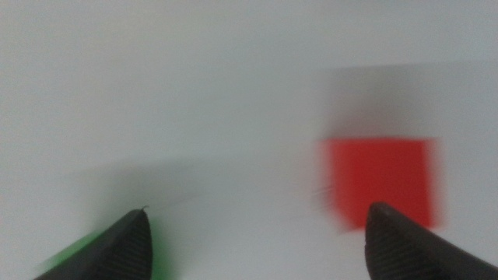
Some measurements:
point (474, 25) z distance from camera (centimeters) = 24.0
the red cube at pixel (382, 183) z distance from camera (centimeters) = 18.4
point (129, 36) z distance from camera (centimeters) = 23.9
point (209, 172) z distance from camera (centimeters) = 24.4
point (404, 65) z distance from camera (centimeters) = 24.1
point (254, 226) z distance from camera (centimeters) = 24.6
